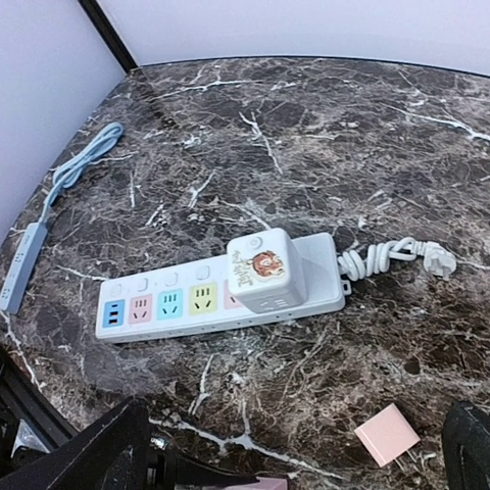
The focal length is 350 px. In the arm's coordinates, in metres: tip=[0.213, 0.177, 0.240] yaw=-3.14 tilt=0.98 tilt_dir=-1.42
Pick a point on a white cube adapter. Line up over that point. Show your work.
White cube adapter: pixel (266, 267)
Spot straight below the gripper: (353, 424)
Error right in the image ≈ -0.059 m
Error up in the image ≈ 0.127 m
Image right, in the arm's axes = (cos(yaw), sin(yaw)) = (cos(-3.14), sin(-3.14)) = (-1.000, -0.002)
Image up, in the arm's axes = (-sin(yaw), cos(yaw)) = (0.002, -1.000)
Move = error right · image right + error up · image up = -0.059 · (-1.000, -0.002) + 0.127 · (0.002, -1.000) = (0.059, -0.127) m
New position = tip + move = (0.213, 0.177) + (0.059, -0.127) = (0.272, 0.050) m
Length of the move = √(0.059² + (-0.127)²) = 0.140 m
Lined up before moving (within 0.02 m)? 0.140 ≥ 0.02, so no
